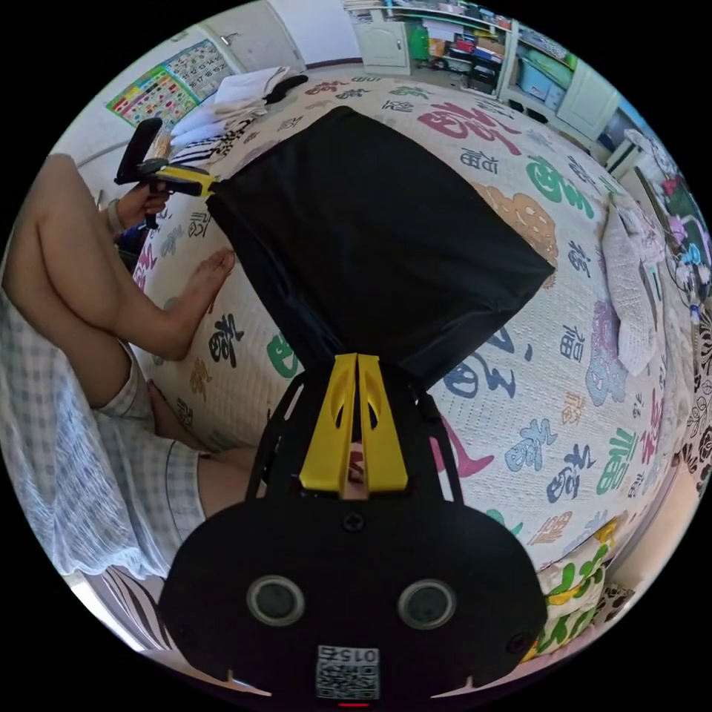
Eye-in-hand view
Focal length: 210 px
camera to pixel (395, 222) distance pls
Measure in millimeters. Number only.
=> 220
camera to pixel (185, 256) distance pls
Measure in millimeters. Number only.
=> 300
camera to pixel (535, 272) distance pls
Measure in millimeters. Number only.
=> 195
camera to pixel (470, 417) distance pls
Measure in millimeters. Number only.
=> 217
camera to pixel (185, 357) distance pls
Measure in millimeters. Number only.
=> 304
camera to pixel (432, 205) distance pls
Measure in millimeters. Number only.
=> 211
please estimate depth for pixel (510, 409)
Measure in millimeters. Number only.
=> 210
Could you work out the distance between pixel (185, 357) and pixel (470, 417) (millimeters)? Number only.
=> 459
